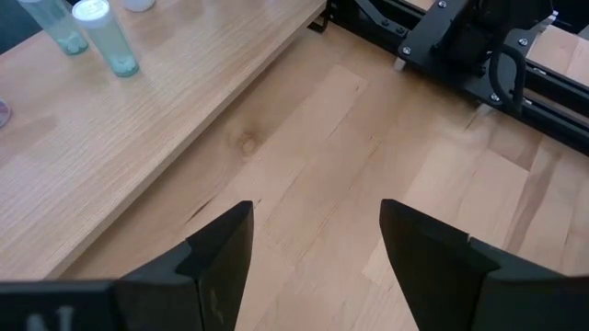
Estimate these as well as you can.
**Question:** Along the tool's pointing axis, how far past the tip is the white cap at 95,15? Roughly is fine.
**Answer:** 15 cm

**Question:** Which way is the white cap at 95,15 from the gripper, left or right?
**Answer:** left

